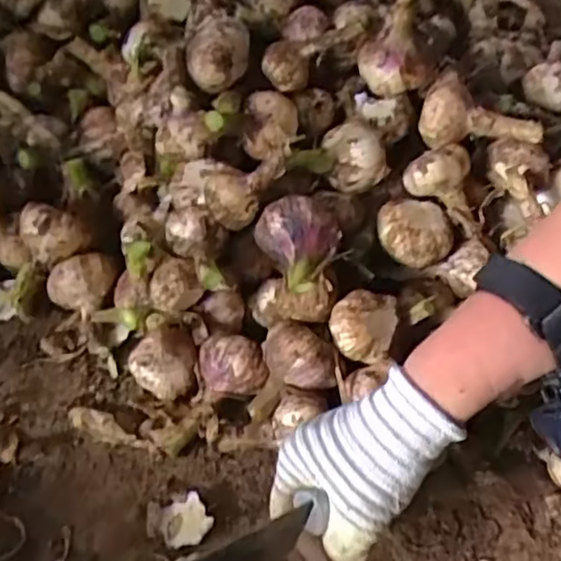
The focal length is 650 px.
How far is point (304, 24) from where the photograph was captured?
0.52m

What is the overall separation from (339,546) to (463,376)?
11.2cm

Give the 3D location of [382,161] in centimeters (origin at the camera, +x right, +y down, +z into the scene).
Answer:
(7.9, -9.2, 50.5)

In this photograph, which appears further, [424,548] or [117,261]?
[117,261]

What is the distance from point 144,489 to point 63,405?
0.09m

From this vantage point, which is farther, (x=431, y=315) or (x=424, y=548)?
(x=431, y=315)

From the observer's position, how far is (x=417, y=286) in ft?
1.74

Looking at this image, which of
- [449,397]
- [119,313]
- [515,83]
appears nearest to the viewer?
[449,397]

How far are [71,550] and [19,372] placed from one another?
147 mm

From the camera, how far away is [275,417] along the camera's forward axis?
1.476 feet

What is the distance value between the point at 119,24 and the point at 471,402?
47.2 cm

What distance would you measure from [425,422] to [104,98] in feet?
1.48

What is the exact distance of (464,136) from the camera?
0.53m

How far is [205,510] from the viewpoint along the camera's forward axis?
43.2 cm

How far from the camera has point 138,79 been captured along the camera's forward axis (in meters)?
0.56

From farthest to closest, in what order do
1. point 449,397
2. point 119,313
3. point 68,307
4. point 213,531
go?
point 68,307 → point 119,313 → point 213,531 → point 449,397

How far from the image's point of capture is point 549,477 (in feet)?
1.54

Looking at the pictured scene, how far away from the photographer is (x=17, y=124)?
59.3 cm

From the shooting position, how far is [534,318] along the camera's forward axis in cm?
34.6

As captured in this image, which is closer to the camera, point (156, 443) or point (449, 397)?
point (449, 397)

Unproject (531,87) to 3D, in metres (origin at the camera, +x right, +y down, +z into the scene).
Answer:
(0.237, -0.182, 0.621)

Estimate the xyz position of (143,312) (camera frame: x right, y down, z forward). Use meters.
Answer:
(-0.101, 0.023, 0.480)

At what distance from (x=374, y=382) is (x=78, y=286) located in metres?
0.24
